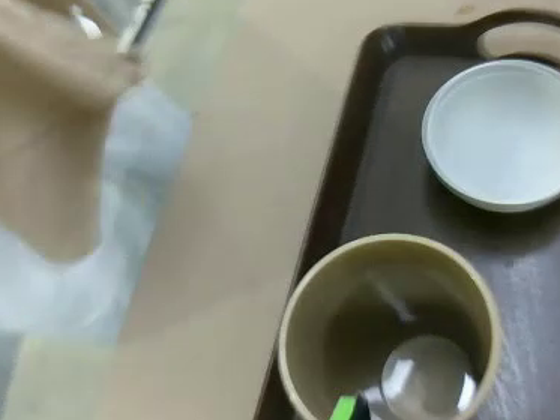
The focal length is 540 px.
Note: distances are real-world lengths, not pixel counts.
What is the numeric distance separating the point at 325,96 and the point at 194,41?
1.590 metres

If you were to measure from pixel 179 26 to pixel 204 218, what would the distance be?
5.670ft

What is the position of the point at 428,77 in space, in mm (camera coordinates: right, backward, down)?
(121, -422, -108)

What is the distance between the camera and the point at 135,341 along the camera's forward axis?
16.24 inches

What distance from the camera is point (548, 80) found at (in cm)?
33.5

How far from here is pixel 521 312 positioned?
0.329 m

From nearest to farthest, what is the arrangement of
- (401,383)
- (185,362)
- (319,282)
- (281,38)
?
(319,282) → (401,383) → (185,362) → (281,38)

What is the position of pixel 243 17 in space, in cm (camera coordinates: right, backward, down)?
(-3.8, -52.2, -19.3)

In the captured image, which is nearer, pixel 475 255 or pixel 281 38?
pixel 475 255

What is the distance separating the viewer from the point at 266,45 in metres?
0.494

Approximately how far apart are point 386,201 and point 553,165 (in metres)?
0.123

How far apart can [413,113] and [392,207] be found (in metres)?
0.082

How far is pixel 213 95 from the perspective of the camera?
489mm

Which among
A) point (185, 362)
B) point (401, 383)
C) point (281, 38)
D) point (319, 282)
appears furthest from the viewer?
point (281, 38)

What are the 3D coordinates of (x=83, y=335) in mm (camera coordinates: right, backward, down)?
(-219, -568, 140)

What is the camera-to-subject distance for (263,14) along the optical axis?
1.687 feet

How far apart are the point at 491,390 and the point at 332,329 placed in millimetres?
137

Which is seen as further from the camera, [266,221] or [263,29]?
[263,29]

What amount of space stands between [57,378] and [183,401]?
126.3 centimetres

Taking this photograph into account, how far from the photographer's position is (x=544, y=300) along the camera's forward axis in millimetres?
326

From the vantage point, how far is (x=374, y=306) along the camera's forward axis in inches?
10.67

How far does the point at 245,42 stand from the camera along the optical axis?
505mm
